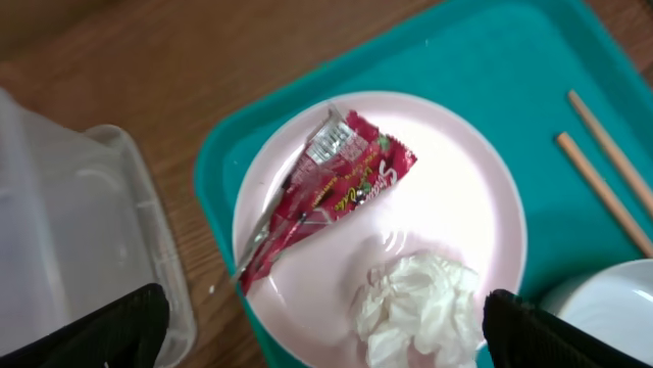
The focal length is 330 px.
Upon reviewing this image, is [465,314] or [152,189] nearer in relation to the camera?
[465,314]

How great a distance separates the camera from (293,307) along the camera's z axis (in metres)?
0.227

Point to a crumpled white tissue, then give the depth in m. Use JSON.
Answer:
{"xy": [418, 306], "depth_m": 0.195}

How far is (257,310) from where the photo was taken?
218mm

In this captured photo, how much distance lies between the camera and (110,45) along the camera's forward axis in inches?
11.21

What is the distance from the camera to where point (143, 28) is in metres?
0.284

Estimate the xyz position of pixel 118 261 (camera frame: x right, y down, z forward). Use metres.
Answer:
(-0.142, 0.051, 0.223)

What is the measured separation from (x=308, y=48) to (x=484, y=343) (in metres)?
0.248

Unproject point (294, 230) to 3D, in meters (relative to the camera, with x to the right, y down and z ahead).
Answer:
(-0.021, 0.028, 0.205)

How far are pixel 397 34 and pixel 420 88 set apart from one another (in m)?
0.043

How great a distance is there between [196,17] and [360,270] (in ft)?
0.810

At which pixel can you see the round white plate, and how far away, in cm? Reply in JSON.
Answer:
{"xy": [448, 194], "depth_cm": 22.7}

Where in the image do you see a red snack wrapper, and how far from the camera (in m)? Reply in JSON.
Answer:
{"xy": [332, 189], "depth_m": 0.206}

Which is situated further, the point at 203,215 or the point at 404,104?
the point at 203,215

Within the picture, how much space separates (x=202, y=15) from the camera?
27.9cm

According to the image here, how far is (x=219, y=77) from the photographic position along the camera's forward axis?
26.9cm

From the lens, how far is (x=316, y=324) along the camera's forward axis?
0.225 meters

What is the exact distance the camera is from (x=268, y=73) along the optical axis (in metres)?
0.264

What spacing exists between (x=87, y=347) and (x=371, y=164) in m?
0.170

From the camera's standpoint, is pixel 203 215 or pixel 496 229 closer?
pixel 496 229
